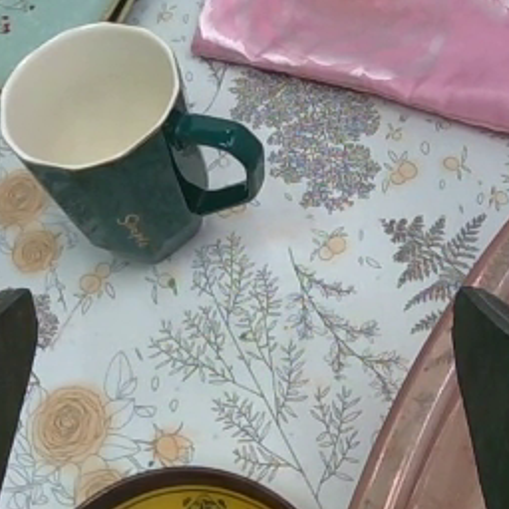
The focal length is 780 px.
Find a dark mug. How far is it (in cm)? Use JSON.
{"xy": [96, 120], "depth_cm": 35.0}
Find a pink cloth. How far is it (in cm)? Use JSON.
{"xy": [490, 40], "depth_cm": 45.1}
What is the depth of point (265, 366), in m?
0.385
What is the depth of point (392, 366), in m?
0.375
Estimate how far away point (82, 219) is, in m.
0.371
